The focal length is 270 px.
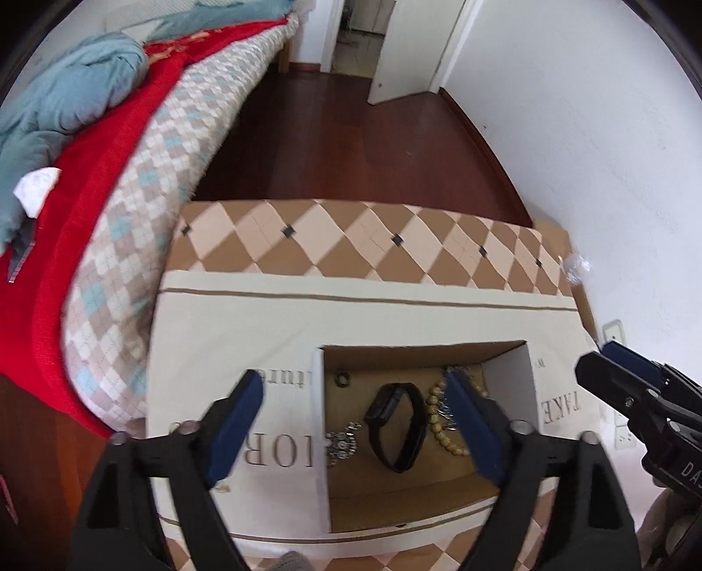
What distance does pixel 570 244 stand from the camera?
0.765 meters

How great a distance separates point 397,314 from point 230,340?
0.160 meters

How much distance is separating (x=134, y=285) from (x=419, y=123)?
163.3 centimetres

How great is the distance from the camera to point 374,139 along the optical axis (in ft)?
3.755

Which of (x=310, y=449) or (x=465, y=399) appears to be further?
(x=310, y=449)

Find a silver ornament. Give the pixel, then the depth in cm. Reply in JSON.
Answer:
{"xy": [345, 443], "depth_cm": 20.2}

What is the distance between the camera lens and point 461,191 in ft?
3.631

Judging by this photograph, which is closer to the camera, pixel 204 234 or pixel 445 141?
pixel 204 234

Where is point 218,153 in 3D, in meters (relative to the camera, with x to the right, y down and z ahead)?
(-0.579, -0.620, 0.934)

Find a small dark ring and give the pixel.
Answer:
[342,377]

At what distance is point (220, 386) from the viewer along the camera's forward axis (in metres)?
0.203

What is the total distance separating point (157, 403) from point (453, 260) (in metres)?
0.352

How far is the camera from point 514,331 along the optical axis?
0.285 metres

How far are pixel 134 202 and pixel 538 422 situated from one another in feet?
1.620

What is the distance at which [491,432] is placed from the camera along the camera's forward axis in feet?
0.240

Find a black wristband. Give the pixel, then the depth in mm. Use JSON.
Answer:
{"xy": [396, 433], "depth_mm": 213}

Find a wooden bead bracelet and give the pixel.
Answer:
(435,422)

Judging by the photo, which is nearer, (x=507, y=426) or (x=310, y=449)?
(x=507, y=426)

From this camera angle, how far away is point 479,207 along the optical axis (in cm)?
109.4

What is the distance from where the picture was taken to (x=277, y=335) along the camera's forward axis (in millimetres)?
232

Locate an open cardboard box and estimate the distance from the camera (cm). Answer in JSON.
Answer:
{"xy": [422, 352], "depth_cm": 18.9}

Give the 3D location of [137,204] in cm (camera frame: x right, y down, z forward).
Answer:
(-27.4, -11.9, 24.6)
